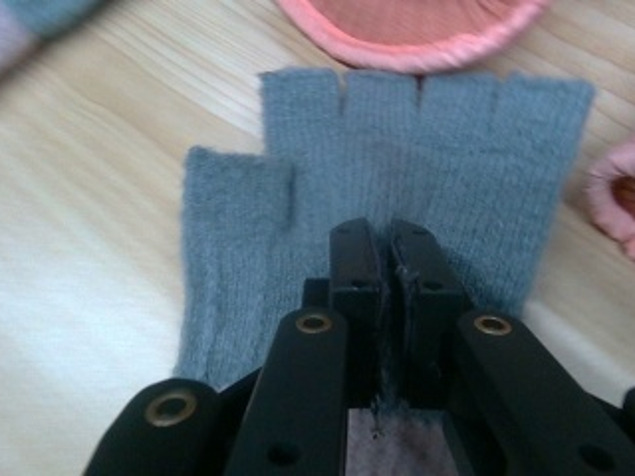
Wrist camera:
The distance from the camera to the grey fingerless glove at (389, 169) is 10 centimeters.
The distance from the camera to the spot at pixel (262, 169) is 11 centimeters.
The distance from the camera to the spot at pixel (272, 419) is 5 centimeters.
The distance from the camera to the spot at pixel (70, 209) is 15 centimeters.
